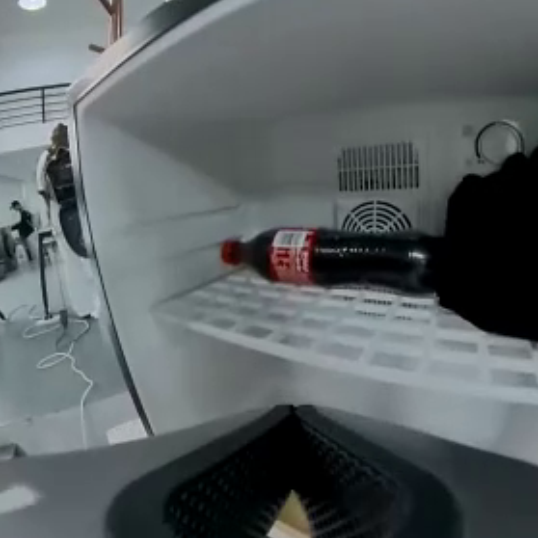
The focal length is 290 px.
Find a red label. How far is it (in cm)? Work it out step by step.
Pixel: (294, 243)
Edges: (289, 281), (294, 229)
Size in the image = √((294 - 289)² + (281 - 229)²) = 52 px
True size ≈ 5.1 cm
Depth = focal length × true size / size in the image = 290 × 5.1 / 52 = 28.4 cm
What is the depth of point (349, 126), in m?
0.29
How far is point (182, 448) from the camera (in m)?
0.07
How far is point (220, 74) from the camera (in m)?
0.17
